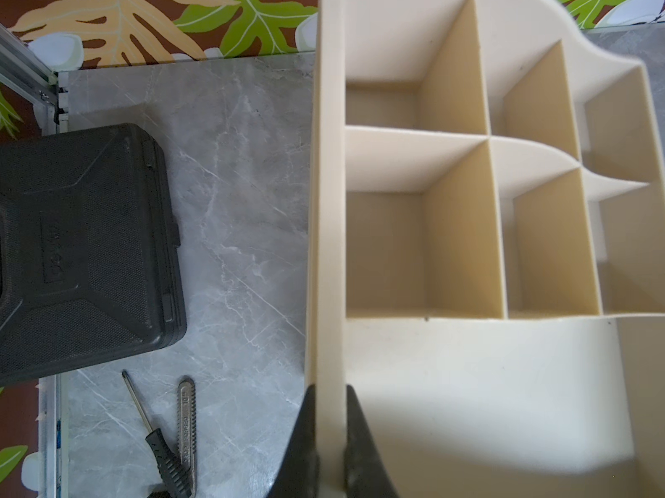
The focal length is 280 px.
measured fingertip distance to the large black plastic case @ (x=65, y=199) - 345 mm
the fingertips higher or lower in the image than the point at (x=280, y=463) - higher
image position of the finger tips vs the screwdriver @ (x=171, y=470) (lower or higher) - higher
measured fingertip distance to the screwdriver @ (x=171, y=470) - 309 mm
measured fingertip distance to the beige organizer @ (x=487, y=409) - 97 mm
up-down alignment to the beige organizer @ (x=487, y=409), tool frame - 46 mm down
